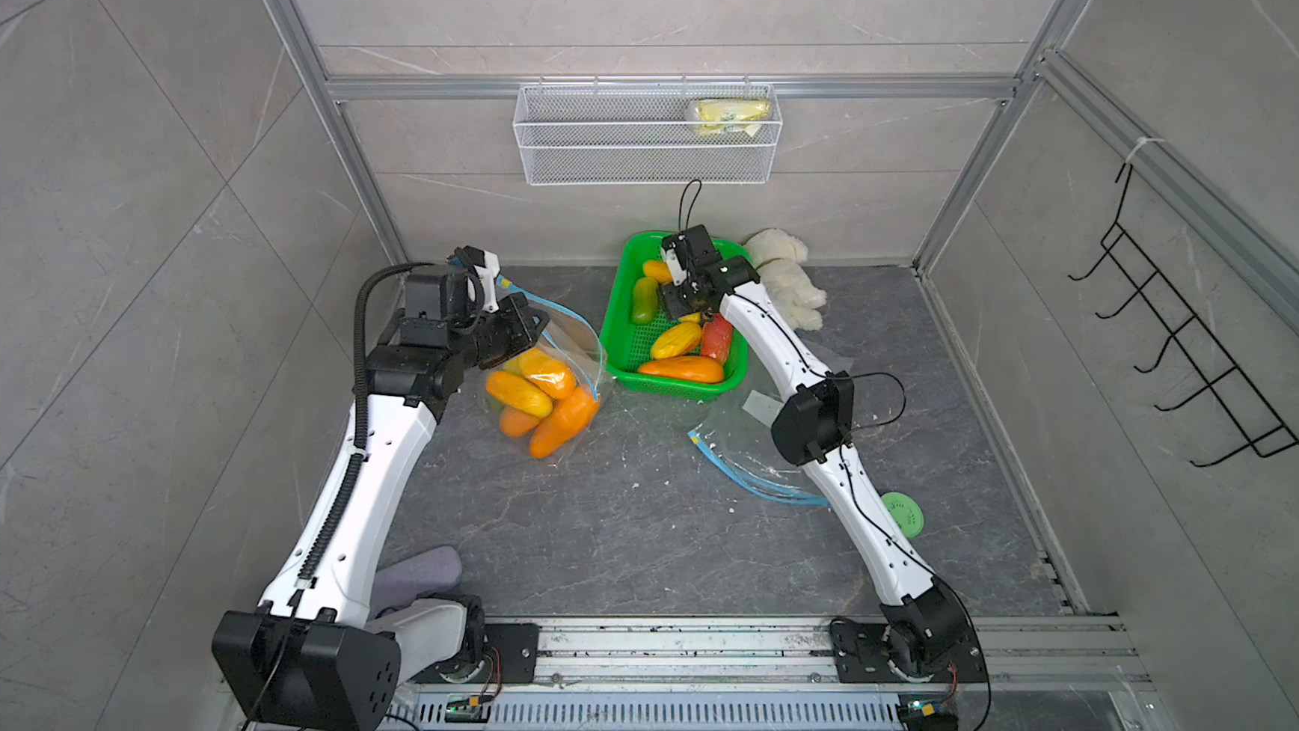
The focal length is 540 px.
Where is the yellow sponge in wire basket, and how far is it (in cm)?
(712, 115), 86.9 cm
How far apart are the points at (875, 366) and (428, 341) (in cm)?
85.5
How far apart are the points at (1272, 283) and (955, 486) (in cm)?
48.8
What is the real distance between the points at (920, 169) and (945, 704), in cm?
89.7
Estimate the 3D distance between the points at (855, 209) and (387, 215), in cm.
99.1
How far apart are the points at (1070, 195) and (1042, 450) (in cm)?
42.6
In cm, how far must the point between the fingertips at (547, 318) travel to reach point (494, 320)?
11.5
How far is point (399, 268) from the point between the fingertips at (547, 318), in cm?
21.6
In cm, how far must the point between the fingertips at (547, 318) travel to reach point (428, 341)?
21.9
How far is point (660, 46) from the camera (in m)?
0.89
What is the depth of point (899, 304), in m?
1.16
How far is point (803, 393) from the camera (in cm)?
70.2
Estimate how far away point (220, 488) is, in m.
0.74
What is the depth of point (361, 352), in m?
0.51
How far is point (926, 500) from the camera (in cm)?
89.4
